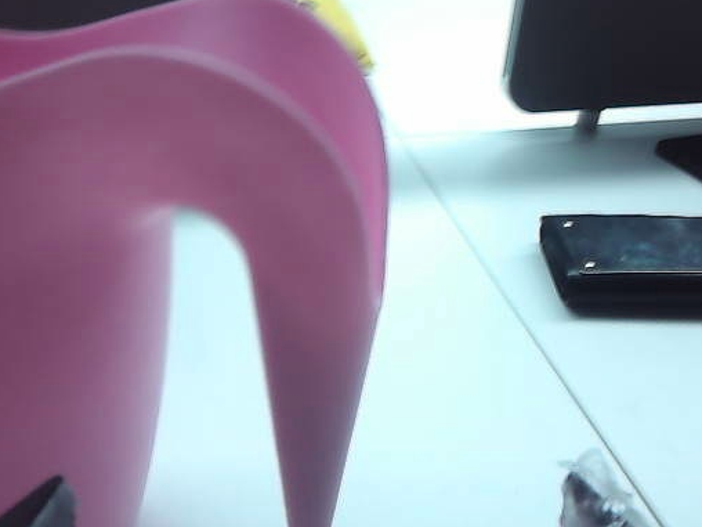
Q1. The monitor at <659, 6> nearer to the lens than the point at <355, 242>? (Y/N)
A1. N

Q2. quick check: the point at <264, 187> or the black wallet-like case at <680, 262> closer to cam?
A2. The point at <264, 187>, I think.

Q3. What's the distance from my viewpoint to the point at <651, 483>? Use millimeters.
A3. 286 millimeters or so.

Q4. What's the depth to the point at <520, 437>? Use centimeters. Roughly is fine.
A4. About 31 centimeters.

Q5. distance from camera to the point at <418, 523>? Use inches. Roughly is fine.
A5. Close to 11 inches.

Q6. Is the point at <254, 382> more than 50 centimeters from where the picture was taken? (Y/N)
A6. N

